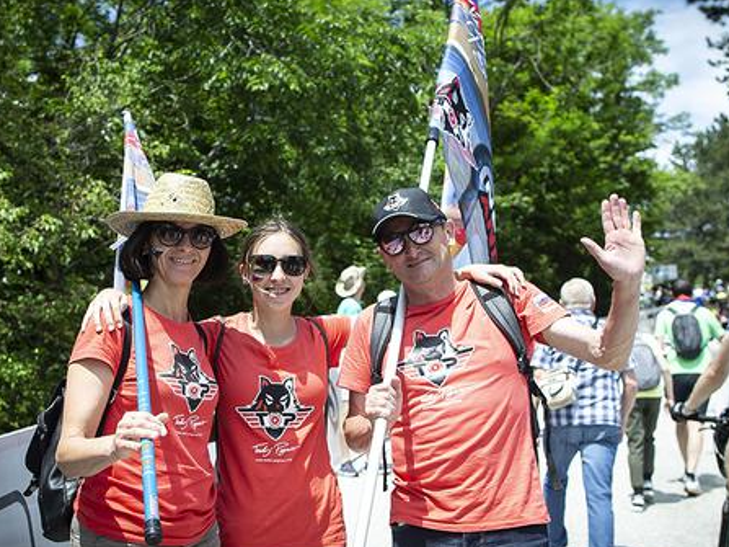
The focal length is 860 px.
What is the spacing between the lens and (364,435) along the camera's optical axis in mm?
3096

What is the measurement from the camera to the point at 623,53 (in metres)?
28.4

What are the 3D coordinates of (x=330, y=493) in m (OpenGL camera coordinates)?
(-0.12, -0.78, -3.03)

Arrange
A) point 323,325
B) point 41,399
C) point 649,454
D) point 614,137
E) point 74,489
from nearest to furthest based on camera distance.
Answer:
point 74,489 < point 323,325 < point 649,454 < point 41,399 < point 614,137

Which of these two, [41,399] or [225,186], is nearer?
[41,399]

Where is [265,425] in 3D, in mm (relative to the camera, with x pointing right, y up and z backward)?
(-339, -517, -2931)

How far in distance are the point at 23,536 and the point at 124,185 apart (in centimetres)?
149

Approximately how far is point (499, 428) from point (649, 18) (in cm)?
3022

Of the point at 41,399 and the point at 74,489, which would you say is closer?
the point at 74,489

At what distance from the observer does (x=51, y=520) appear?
271 centimetres

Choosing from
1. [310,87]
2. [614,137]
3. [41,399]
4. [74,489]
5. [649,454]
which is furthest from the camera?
[614,137]

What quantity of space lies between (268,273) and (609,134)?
1060 inches

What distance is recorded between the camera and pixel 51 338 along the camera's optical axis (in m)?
9.73

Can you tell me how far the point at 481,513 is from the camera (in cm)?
277

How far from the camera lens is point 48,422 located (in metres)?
2.79

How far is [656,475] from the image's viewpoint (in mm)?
8874

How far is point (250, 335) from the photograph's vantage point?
311cm

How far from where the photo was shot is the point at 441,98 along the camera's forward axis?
3573 millimetres

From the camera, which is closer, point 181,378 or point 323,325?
point 181,378

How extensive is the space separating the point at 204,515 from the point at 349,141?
11.4 meters

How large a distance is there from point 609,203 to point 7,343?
8558 mm

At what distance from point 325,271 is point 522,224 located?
1382cm

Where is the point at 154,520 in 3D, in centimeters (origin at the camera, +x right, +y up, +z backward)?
(-62, -72, -252)
